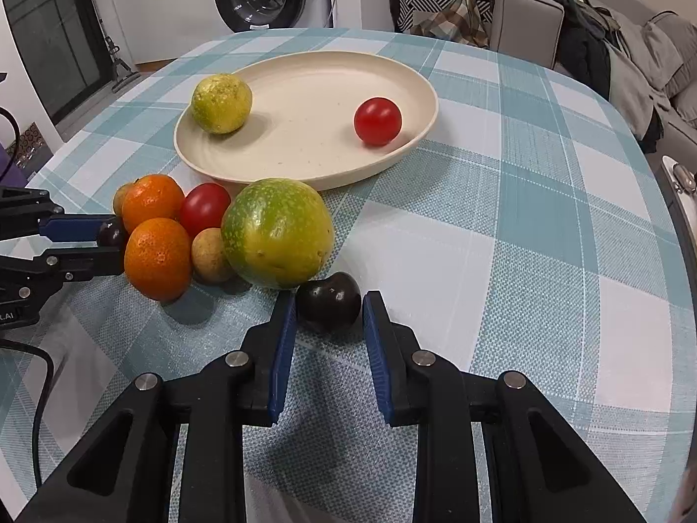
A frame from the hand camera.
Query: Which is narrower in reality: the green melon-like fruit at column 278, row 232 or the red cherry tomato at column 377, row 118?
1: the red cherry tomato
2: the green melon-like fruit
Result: 1
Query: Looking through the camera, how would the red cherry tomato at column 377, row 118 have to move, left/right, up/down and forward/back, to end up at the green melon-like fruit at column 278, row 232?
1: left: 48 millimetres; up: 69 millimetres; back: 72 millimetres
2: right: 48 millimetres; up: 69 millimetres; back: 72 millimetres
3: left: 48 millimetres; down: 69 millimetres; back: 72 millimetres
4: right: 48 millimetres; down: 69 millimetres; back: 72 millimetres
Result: 3
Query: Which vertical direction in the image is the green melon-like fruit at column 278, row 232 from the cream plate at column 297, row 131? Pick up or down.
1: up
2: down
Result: 2
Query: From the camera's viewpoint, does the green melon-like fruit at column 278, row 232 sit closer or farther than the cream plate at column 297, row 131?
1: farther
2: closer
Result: 2
